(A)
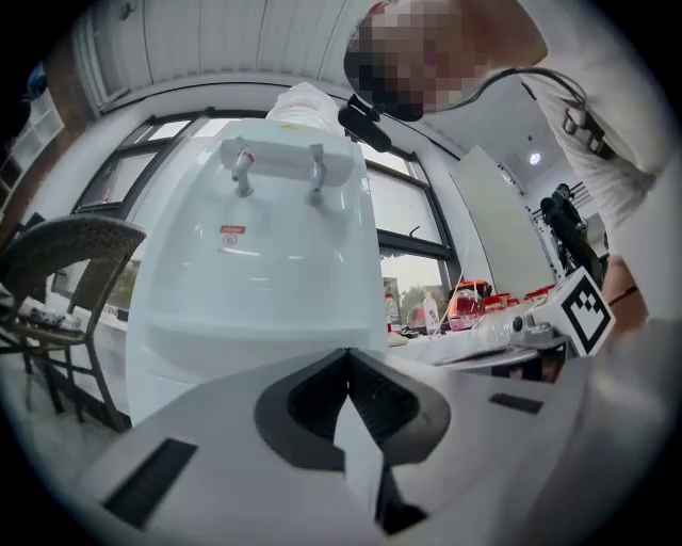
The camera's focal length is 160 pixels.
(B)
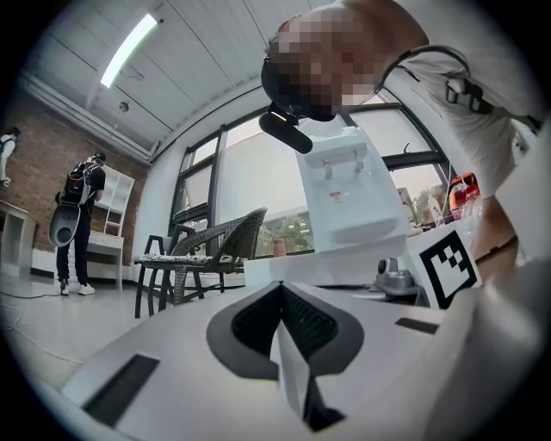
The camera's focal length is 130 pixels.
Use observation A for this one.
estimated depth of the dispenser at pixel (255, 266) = 17.6 centimetres
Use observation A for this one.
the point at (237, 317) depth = 14.9 centimetres
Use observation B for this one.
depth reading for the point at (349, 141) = 39.8 centimetres
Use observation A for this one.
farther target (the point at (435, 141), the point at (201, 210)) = the point at (435, 141)
